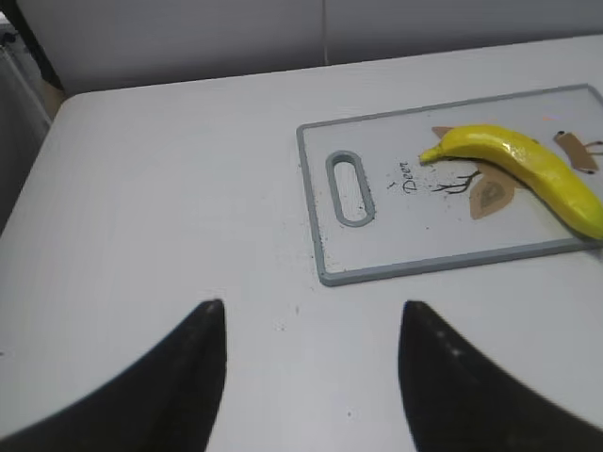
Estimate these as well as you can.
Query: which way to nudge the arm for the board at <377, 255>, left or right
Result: right
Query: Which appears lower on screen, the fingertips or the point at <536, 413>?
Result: the point at <536, 413>
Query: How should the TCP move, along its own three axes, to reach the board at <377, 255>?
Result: 6.5 centimeters right, 12.0 centimeters down, 29.6 centimeters forward
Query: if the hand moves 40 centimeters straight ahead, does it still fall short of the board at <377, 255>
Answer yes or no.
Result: no
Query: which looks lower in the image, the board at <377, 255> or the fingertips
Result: the fingertips
